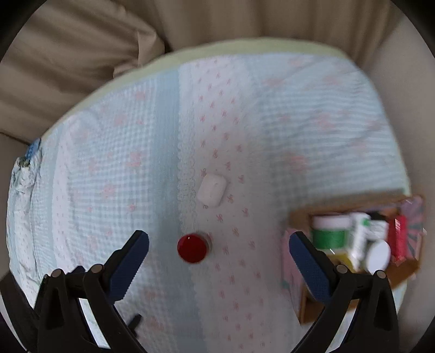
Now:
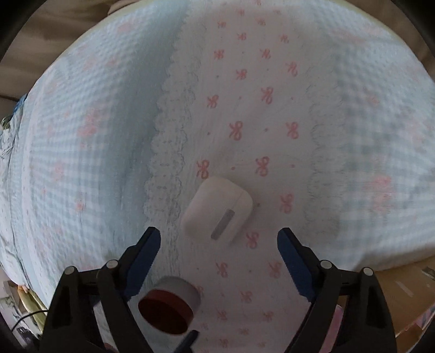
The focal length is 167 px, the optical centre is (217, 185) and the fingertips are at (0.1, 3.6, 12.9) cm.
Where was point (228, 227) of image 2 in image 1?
[218, 195]
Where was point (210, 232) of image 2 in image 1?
[210, 198]
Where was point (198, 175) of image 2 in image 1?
[202, 175]
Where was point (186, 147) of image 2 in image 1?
[195, 165]
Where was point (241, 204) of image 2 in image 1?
[222, 183]
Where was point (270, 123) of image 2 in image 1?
[229, 147]
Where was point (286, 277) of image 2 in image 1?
[252, 215]
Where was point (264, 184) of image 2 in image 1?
[231, 173]
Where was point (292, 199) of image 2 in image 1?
[244, 177]
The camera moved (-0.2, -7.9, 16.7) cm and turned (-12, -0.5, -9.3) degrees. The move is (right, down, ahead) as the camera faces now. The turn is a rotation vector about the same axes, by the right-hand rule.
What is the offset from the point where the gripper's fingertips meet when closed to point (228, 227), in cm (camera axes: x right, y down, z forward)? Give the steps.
In image 1: (218, 195)
Lens distortion: small
Without the rotation = (218, 195) rotated by (12, 0.5, 9.3) degrees = (221, 160)
Disparity in y = 160 − 227 = -67 px
Pixels from centre = 160 − 185 = -25 px
Depth = (focal length × move down − pixels from centre × move ahead) ÷ disparity = (167 × (-7.9) − (-25) × 16.7) ÷ (-67) = (-1319.3 − (-417.5)) ÷ (-67) = -901.8 ÷ (-67) = 13.5 cm
Right of the camera ≈ 1.0 cm
Down from the camera ≈ 3.5 cm
Offset = (right, down, depth) − fingertips = (1.0, 3.5, 13.5) − (0.1, 3.6, 12.9) = (0.9, -0.1, 0.6) cm
If I closed now, would that point be between the fingertips? maybe
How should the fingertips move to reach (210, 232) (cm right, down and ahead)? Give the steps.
In image 1: (210, 198)
Lens distortion: small
Without the rotation = (210, 198) rotated by (12, 0.5, 9.3) degrees = (212, 162)
Disparity in y = 162 − 232 = -70 px
Pixels from centre = 162 − 185 = -23 px
Depth = (focal length × move down − pixels from centre × move ahead) ÷ disparity = (167 × (-7.9) − (-23) × 16.7) ÷ (-70) = (-1319.3 − (-384.1)) ÷ (-70) = -935.2 ÷ (-70) = 13.4 cm
Right of the camera = (x − centre x) × depth ÷ focal length = (210 − 217) × 13.4 ÷ 167 = -0.6 cm
Down from the camera = (y − centre y) × depth ÷ focal length = (232 − 185) × 13.4 ÷ 167 = 3.8 cm
Offset = (right, down, depth) − fingertips = (-0.6, 3.8, 13.4) − (0.1, 3.6, 12.9) = (-0.7, 0.2, 0.5) cm
If I closed now, would that point be between the fingertips? yes
